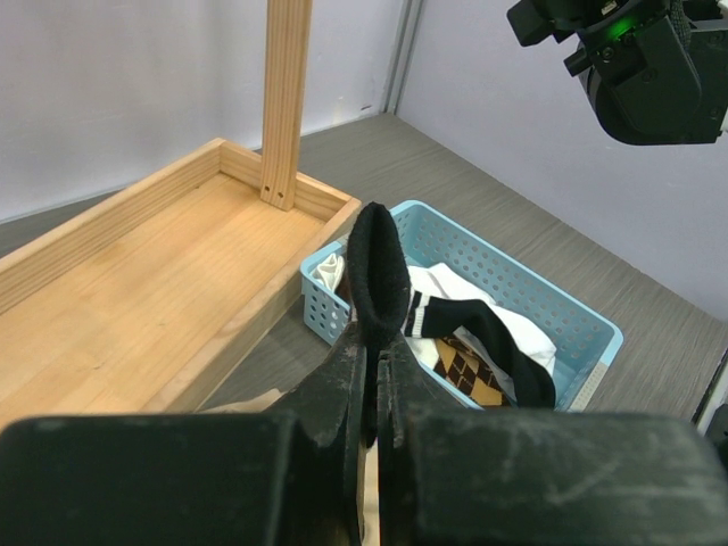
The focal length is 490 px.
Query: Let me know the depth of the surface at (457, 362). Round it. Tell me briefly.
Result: The surface at (457, 362) is at a depth of 54 centimetres.
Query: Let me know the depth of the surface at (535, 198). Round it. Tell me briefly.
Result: The surface at (535, 198) is at a depth of 84 centimetres.
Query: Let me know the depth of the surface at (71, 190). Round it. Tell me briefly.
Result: The surface at (71, 190) is at a depth of 64 centimetres.
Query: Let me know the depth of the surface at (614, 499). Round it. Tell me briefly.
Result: The surface at (614, 499) is at a depth of 3 centimetres.
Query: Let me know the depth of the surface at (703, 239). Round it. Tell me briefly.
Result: The surface at (703, 239) is at a depth of 70 centimetres.
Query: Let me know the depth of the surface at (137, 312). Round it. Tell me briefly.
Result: The surface at (137, 312) is at a depth of 52 centimetres.
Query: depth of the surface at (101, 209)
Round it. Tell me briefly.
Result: In camera coordinates, the surface at (101, 209) has a depth of 55 centimetres.
